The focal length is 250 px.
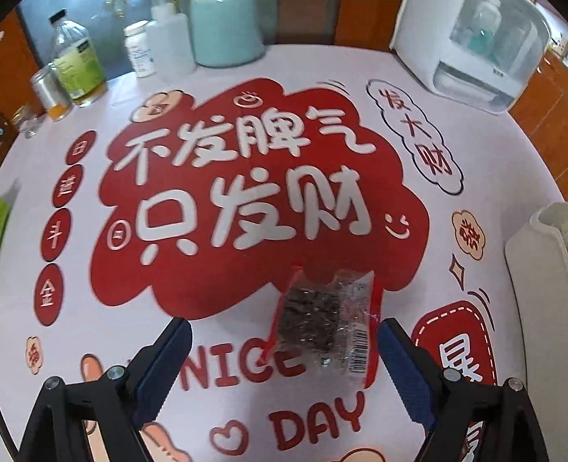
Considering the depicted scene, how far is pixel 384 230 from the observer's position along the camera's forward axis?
20.9 cm

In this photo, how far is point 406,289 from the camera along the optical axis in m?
0.186

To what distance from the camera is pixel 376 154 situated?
0.820 ft

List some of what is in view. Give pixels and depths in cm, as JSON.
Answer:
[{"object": "printed table mat", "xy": [242, 188], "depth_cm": 22.1}]

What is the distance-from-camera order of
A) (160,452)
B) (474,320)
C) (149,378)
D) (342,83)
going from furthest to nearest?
(342,83) → (474,320) → (160,452) → (149,378)

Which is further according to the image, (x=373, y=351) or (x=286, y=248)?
(x=286, y=248)

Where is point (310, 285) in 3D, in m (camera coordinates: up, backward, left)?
(-0.040, -0.185, -0.020)

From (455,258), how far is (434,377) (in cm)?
17.8

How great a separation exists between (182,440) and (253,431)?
55 millimetres

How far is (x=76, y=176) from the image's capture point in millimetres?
226

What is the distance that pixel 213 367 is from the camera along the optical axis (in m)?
0.154

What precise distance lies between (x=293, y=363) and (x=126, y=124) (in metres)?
0.335

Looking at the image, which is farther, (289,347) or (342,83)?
(342,83)

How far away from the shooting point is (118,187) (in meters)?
0.218

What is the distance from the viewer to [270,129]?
0.846 feet

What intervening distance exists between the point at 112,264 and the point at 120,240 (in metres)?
0.022

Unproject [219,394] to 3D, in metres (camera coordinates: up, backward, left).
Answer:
(-0.112, -0.145, 0.045)

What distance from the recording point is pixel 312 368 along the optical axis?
157mm
